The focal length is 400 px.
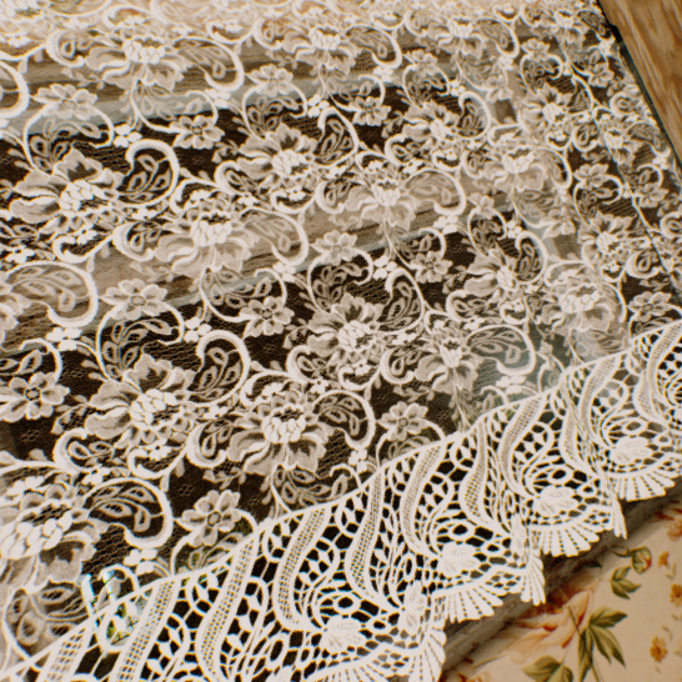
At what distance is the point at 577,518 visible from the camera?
3.83 ft

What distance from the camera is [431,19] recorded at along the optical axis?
1.24 meters

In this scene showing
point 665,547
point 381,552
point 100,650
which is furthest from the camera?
point 100,650

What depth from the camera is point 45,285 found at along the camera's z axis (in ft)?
2.93

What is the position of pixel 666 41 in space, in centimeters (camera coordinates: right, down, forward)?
(117, -108, 134)

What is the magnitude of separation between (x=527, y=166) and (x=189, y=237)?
3.61 feet

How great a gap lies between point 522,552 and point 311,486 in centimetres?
1431

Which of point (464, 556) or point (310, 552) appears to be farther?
point (310, 552)

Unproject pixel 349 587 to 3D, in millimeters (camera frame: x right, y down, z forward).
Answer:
(247, 6353, 10576)

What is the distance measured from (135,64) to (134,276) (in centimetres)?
56

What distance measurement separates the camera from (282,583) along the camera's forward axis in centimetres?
1158

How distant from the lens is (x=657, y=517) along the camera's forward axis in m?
1.17

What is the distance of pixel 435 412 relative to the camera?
1610cm

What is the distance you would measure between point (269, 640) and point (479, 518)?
6132 mm

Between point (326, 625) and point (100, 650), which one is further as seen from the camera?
point (100, 650)

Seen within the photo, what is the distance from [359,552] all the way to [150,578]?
652cm

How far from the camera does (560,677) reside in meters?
0.98

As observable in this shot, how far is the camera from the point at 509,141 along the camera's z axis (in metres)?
1.34

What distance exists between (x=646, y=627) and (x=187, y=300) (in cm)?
150

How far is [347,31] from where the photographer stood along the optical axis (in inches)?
46.4

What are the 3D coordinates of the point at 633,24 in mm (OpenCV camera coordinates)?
(1027, -1109, 1309)

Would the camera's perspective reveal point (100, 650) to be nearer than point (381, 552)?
No

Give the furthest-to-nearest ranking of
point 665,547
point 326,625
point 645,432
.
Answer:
point 326,625
point 645,432
point 665,547
